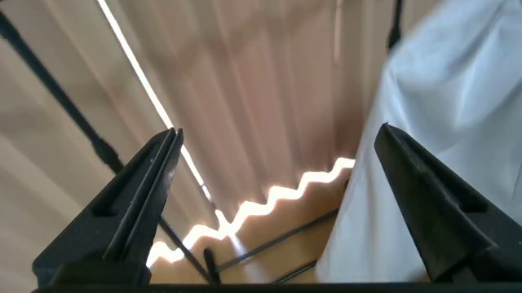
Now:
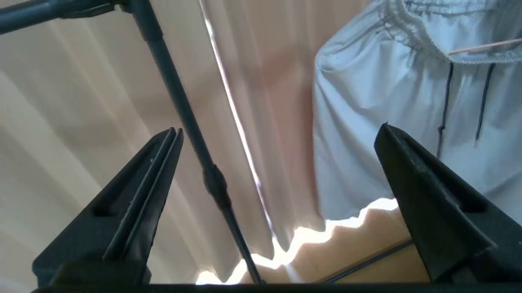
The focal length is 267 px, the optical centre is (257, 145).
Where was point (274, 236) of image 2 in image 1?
[217, 210]
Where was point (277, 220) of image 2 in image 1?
[217, 198]
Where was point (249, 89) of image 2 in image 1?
[162, 75]
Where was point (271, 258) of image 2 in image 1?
[216, 229]
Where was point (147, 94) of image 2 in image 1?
[63, 82]
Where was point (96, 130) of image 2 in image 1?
[20, 116]
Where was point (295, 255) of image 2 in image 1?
[241, 225]
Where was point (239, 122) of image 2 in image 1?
[159, 105]
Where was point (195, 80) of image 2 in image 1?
[108, 68]
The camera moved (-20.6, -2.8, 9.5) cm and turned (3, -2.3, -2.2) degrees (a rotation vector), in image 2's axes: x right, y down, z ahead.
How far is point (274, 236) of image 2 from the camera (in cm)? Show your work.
Same point in image 1: (217, 210)
Lens distortion: small
Corrected for the turn = (217, 210) rotated by (-3, 2.3, 2.2) degrees = (225, 223)
Disparity in x = 225 - 274 = -49 px
Pixels from centre = 225 - 257 = -32 px
Depth = (focal length × move right - pixels from centre × move ahead) / disparity = (267 × (-20.6) - (-32) × 9.5) / (-49) = (-5500.2 - (-304)) / (-49) = -5196.2 / (-49) = 106.0 cm
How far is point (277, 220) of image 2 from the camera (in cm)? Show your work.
Same point in image 1: (217, 198)
Lens distortion: small
Corrected for the turn = (217, 198) rotated by (-3, 2.3, 2.2) degrees = (225, 211)
Disparity in x = 225 - 277 = -52 px
Pixels from centre = 225 - 257 = -32 px
Depth = (focal length × move right - pixels from centre × move ahead) / disparity = (267 × (-20.6) - (-32) × 9.5) / (-52) = (-5500.2 - (-304)) / (-52) = -5196.2 / (-52) = 99.9 cm
